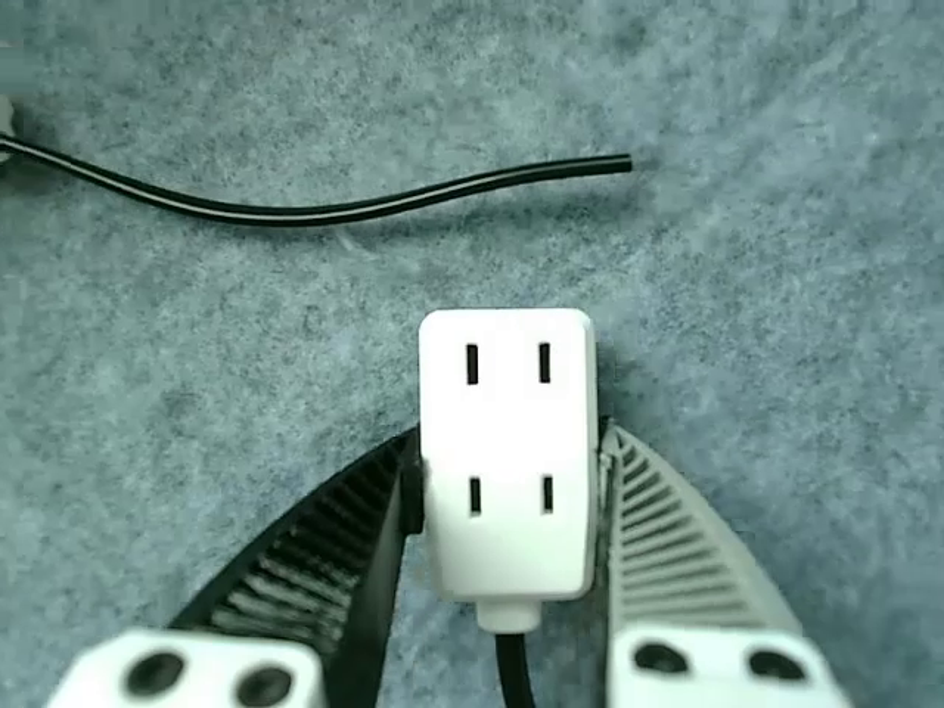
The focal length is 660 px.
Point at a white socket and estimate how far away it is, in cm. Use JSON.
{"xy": [506, 390], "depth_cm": 11.4}
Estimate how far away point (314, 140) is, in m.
0.143
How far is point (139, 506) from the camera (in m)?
0.146
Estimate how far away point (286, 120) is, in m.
0.143
